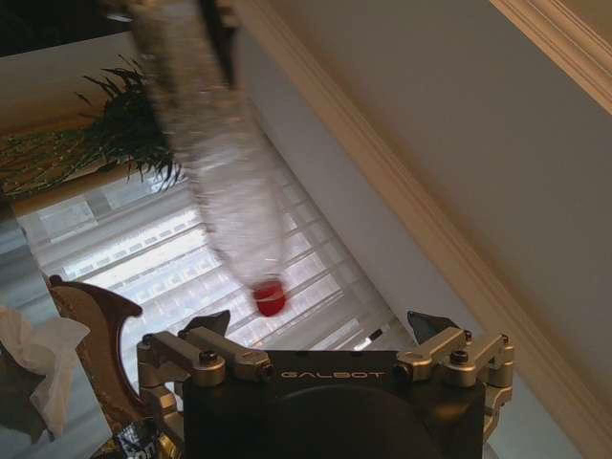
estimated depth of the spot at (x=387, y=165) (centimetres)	193
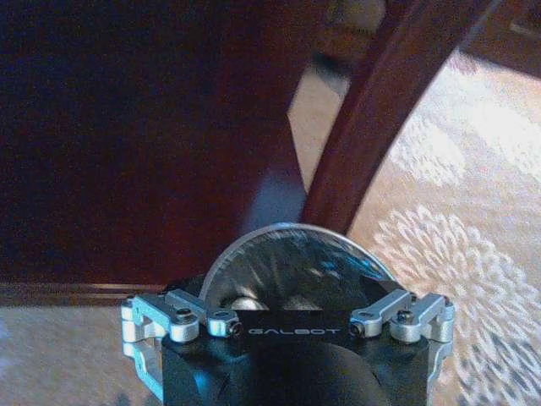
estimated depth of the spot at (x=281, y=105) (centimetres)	74
